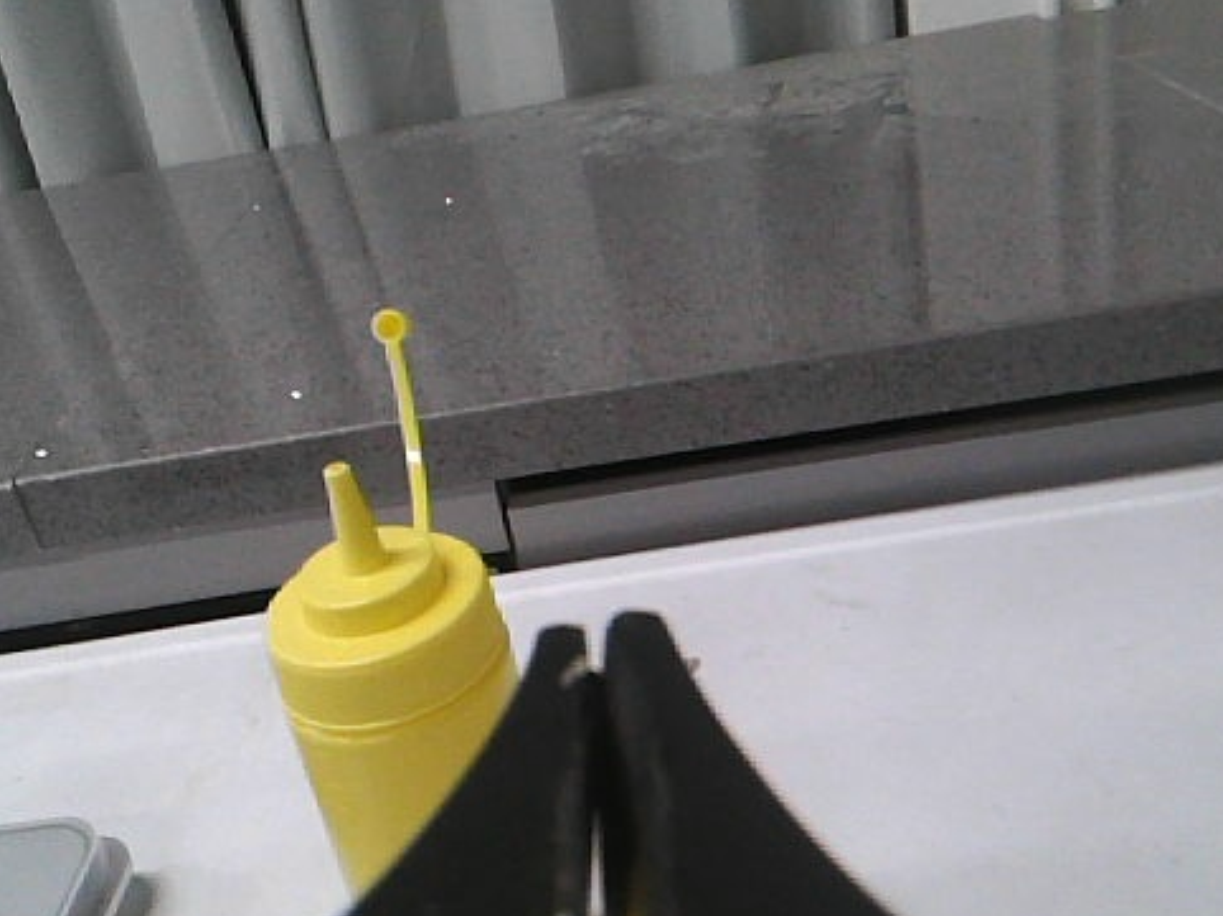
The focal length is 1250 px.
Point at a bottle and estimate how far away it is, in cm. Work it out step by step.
Position in the image: (389, 640)
Opposite edges: (267, 635), (482, 566)
Apparent size = √((482 − 267)² + (635 − 566)²) = 226 px
True size ≈ 5.8 cm
Distance from the camera = focal length × true size / apparent size = 1250 × 5.8 / 226 = 32.1 cm
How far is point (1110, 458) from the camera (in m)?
0.605
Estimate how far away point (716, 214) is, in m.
0.767
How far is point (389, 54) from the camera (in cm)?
113.9
